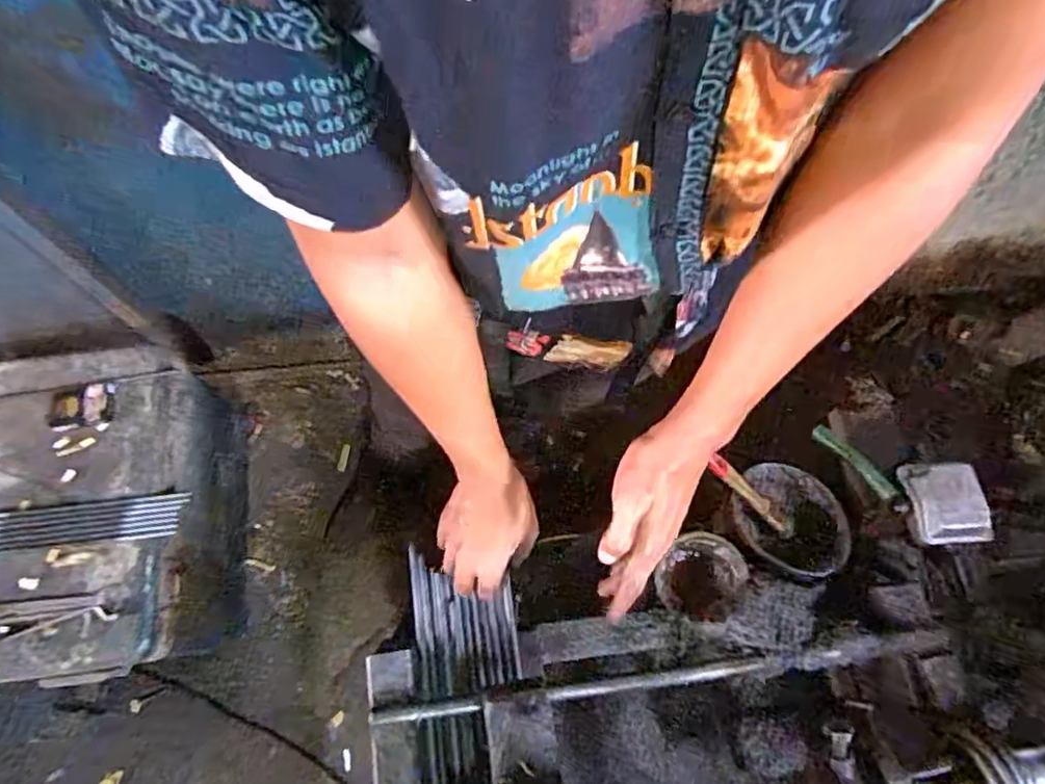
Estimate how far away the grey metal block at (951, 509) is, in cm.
66.4
